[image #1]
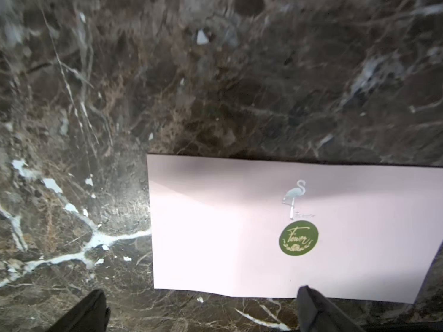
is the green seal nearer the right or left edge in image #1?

Right

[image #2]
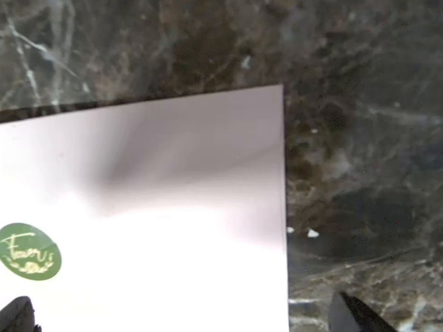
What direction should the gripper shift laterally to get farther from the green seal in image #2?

Right

